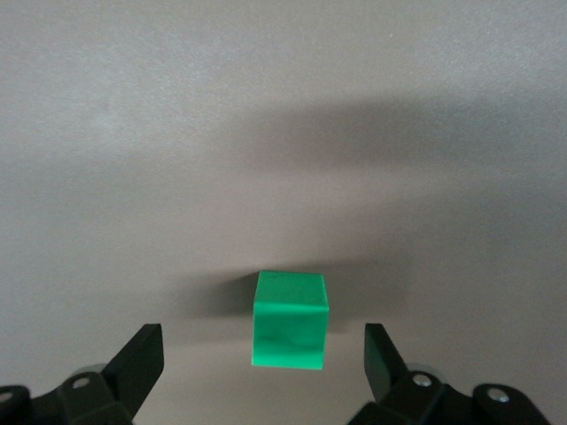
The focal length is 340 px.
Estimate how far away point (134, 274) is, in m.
0.20
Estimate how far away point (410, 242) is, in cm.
18.5
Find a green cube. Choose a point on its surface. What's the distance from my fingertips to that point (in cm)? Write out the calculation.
Where the fingertips would meet: at (264, 346), depth ≈ 16.4 cm
Green cube: at (290, 319), depth ≈ 15.9 cm
Ahead = object depth - fingertip depth = 15.9 - 16.4 = -0.5 cm
Right of the fingertips ≈ 1.2 cm
Down from the fingertips ≈ -1.5 cm
Distance = √(ahead² + right² + down²) = √((-0.5)² + 1.2² + (-1.5)²) = 2.0 cm
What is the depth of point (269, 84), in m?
0.17
